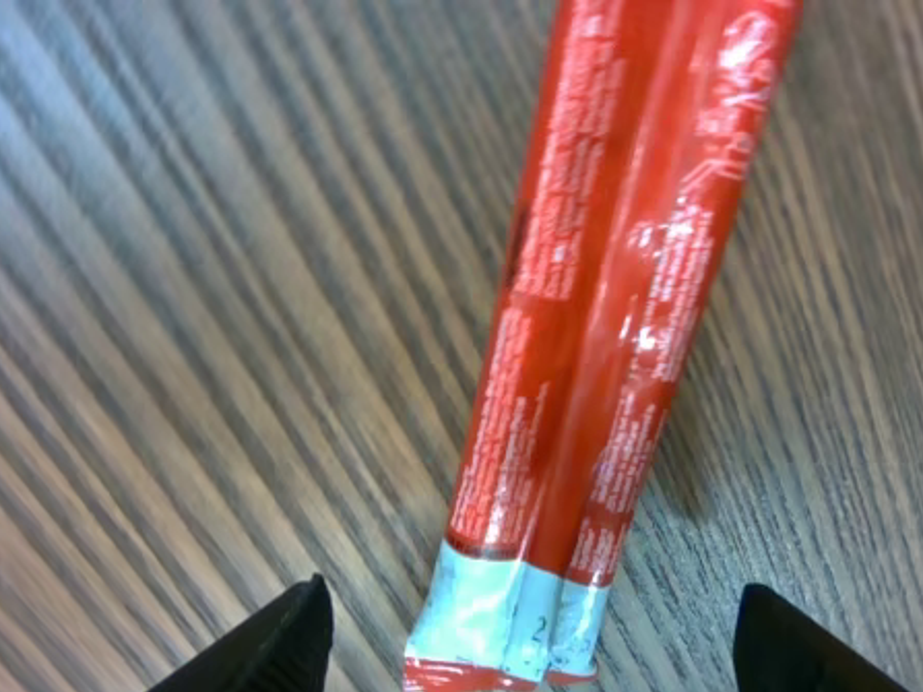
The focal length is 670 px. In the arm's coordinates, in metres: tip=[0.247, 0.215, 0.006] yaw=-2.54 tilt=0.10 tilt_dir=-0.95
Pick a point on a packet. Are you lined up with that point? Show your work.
Packet: pixel (665, 65)
Where the gripper would land: (531, 604)
Offset right in the image ≈ 0.016 m
Offset up in the image ≈ 0.073 m
Image right, in the arm's axes = (cos(yaw), sin(yaw)) = (cos(-2.54), sin(-2.54)) = (-0.824, -0.566)
Image up, in the arm's axes = (-sin(yaw), cos(yaw)) = (0.566, -0.824)
Move = offset right · image right + offset up · image up = 0.016 · (-0.824, -0.566) + 0.073 · (0.566, -0.824) = (0.028, -0.069) m
Target = tip + move = (0.247, 0.215) + (0.028, -0.069) = (0.275, 0.146) m
Length of the move = √(0.028² + (-0.069)²) = 0.074 m
Lined up (within 0.02 m)? 0.074 ≥ 0.02, so no
